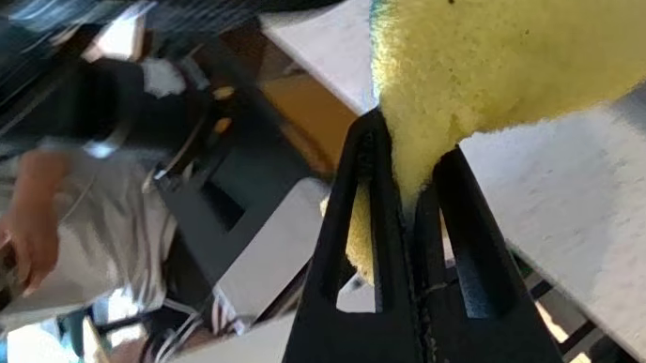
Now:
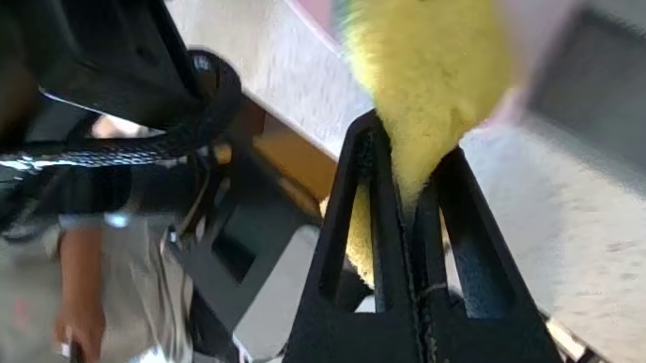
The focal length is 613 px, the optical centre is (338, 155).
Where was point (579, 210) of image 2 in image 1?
[640, 192]
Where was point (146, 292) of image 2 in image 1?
[118, 226]
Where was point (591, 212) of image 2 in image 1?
out of view
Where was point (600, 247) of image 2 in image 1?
out of view
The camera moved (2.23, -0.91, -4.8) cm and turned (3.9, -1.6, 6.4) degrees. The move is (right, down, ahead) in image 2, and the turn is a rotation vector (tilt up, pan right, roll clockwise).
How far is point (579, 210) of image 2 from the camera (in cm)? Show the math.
Match in image 1: (640, 192)
Lens distortion: small
Corrected for the turn = (640, 192) rotated by (-3.9, 1.6, -6.4) degrees = (668, 199)
Disparity in x = 668 − 579 = 89 px
Pixels from centre = 668 − 338 = 330 px
Depth = (focal length × move right − pixels from centre × move ahead) ÷ disparity = (613 × 2.23 − 330 × (-4.8)) ÷ 89 = (1366.99 − (-1584)) ÷ 89 = 2950.99 ÷ 89 = 33.2 cm
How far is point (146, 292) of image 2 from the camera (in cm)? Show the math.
Match in image 1: (118, 226)
Lens distortion: small
Corrected for the turn = (118, 226) rotated by (-3.9, 1.6, -6.4) degrees = (146, 291)
Disparity in y = 291 − 292 = -1 px, too small to triangulate
Depth ≈ 121.9 cm
